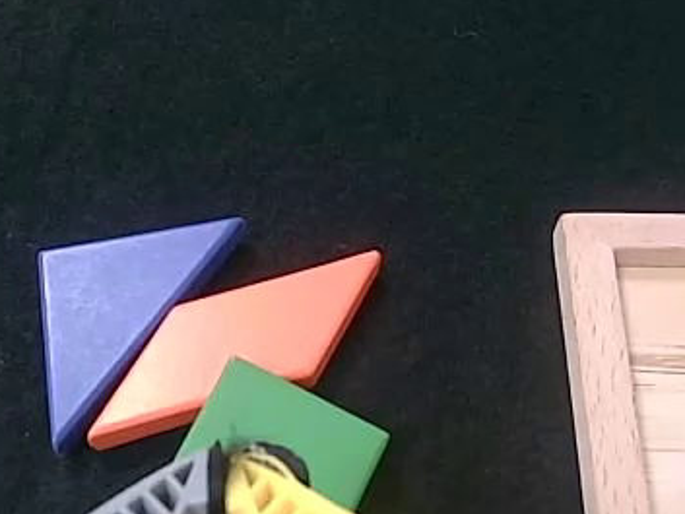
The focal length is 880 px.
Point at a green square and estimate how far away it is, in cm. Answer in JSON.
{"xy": [251, 406], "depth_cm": 17.0}
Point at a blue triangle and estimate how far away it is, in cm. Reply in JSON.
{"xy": [109, 289], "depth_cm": 18.9}
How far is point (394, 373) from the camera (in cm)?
18.9
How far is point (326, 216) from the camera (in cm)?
20.6
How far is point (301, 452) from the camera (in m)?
0.168
